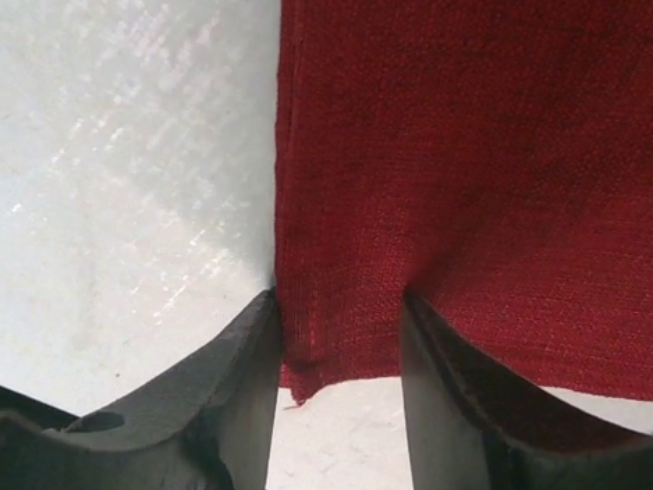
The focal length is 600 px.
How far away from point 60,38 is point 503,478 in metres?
0.10

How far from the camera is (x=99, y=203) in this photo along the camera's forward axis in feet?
0.44

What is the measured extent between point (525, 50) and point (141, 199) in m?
0.08

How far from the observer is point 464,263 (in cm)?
13.5

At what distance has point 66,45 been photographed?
4.23 inches

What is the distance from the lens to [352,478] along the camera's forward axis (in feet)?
0.74

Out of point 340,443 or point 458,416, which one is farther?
point 340,443

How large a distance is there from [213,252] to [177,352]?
0.04m

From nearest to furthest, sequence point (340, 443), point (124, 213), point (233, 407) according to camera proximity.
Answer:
point (233, 407) < point (124, 213) < point (340, 443)

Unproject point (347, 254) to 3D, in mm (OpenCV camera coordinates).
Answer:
(5, 2, 134)

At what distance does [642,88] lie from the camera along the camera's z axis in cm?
10.2

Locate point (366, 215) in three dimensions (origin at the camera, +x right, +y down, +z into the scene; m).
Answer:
(0.009, -0.006, 0.126)

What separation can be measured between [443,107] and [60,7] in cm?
6.9

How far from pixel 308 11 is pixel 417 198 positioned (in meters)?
0.04

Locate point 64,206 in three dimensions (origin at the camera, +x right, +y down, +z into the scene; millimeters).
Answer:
(-58, -9, 136)

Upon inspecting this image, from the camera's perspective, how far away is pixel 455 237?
130mm

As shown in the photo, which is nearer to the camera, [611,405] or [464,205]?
[464,205]

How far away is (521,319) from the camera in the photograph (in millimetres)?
147

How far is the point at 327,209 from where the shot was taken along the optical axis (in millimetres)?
125

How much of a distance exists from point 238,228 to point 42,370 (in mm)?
91

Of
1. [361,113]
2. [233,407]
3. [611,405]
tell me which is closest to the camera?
[233,407]

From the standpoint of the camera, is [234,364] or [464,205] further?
[464,205]

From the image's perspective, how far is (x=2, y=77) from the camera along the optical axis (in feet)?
0.37
